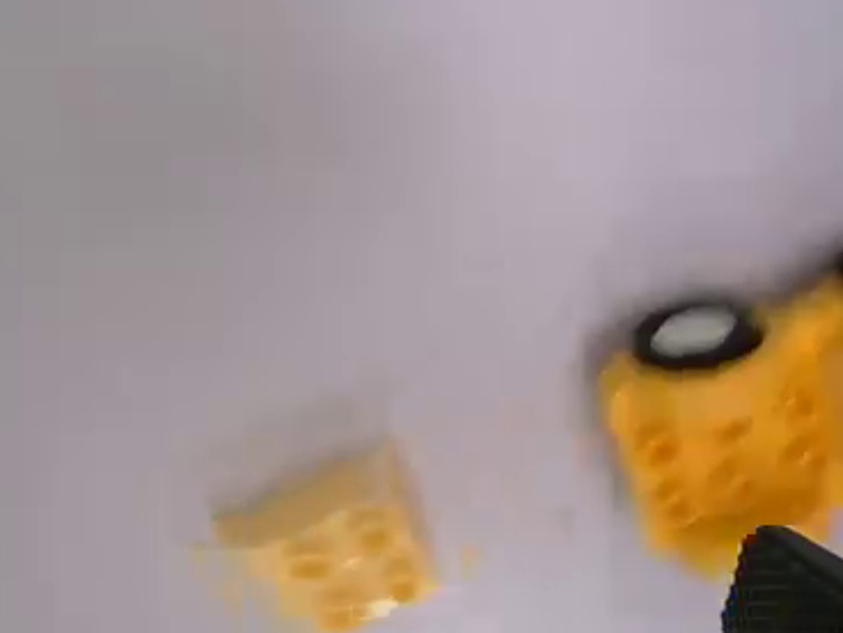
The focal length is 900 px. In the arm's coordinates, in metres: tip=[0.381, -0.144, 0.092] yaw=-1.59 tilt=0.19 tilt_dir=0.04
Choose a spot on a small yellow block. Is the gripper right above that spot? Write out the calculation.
Small yellow block: at (333, 537)
Where the gripper would land: (307, 275)
Error right in the image: about 0.006 m
Error up in the image: about -0.058 m
Image right, in the arm's axes = (cos(yaw), sin(yaw)) = (cos(-1.59), sin(-1.59)) = (-0.019, -1.000)
Image up, in the arm's axes = (-sin(yaw), cos(yaw)) = (1.000, -0.019)
Move = error right * image right + error up * image up = 0.006 * (-0.019, -1.000) + (-0.058) * (1.000, -0.019) = (-0.058, -0.005) m
Goal = tip + move = (0.381, -0.144) + (-0.058, -0.005) = (0.323, -0.149) m
Length of the move = sqrt((-0.058)^2 + (-0.005)^2) = 0.058 m
Lined up (within 0.02 m)? 0.058 >= 0.02, so no
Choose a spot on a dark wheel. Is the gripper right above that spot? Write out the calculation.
Dark wheel: at (695, 335)
Where the gripper would land: (307, 275)
Error right in the image: about 0.086 m
Error up in the image: about -0.011 m
Image right, in the arm's axes = (cos(yaw), sin(yaw)) = (cos(-1.59), sin(-1.59)) = (-0.019, -1.000)
Image up, in the arm's axes = (-sin(yaw), cos(yaw)) = (1.000, -0.019)
Move = error right * image right + error up * image up = 0.086 * (-0.019, -1.000) + (-0.011) * (1.000, -0.019) = (-0.013, -0.086) m
Goal = tip + move = (0.381, -0.144) + (-0.013, -0.086) = (0.368, -0.230) m
Length of the move = sqrt((-0.013)^2 + (-0.086)^2) = 0.087 m
Lined up (within 0.02 m)? 0.087 >= 0.02, so no
